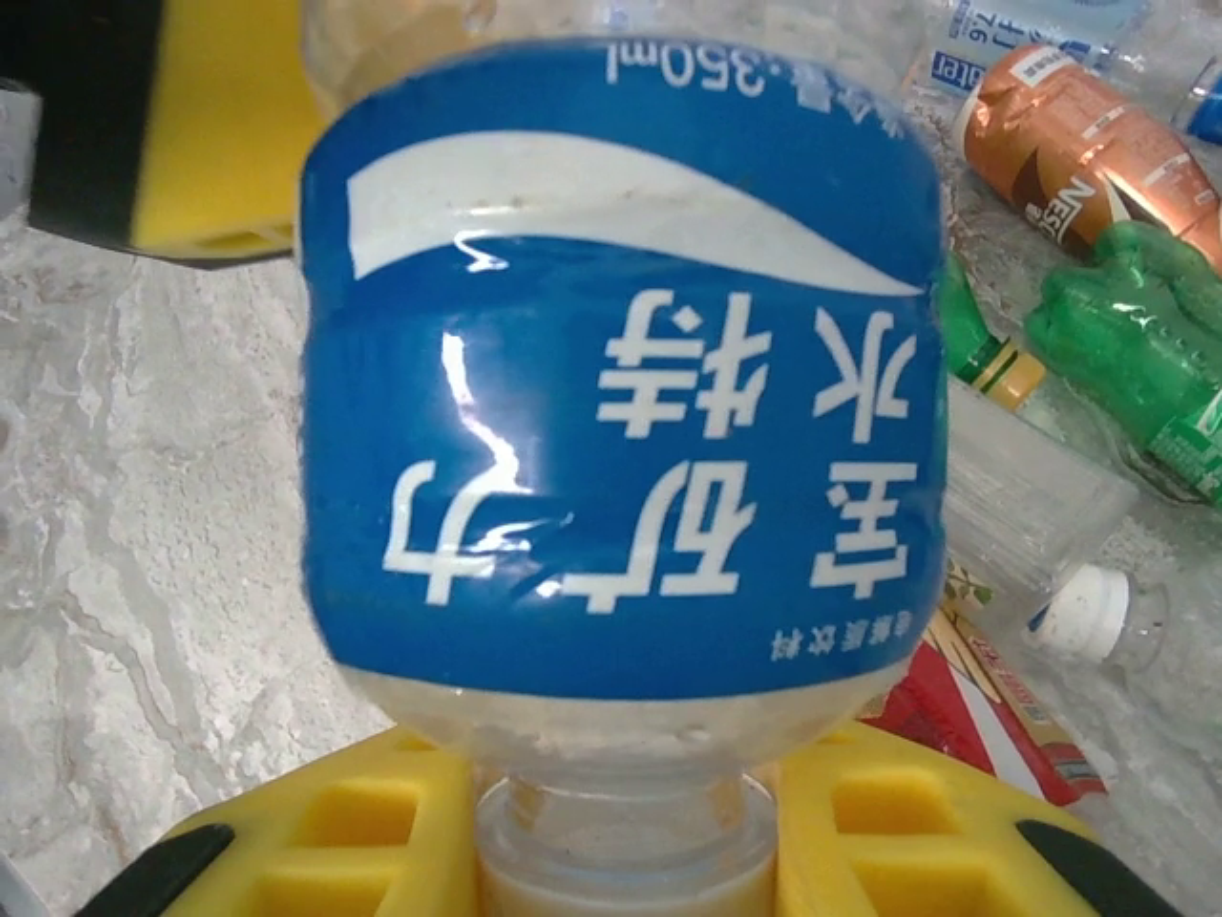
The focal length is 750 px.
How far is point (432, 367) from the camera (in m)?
0.06
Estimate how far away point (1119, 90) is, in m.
0.34
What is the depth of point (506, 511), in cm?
5.8
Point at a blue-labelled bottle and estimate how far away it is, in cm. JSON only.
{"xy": [625, 434], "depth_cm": 5.7}
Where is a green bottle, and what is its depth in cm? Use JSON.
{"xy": [1127, 325], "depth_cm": 27.1}
